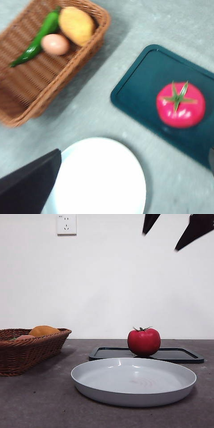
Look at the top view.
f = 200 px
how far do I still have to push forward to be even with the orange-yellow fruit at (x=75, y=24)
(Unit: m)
0.316 m

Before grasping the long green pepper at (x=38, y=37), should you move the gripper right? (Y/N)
N

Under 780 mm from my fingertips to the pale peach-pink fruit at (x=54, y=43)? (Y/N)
Y

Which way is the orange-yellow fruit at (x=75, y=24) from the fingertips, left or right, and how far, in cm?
left 11.4 cm

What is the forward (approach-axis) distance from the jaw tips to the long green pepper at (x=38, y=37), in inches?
13.8 in

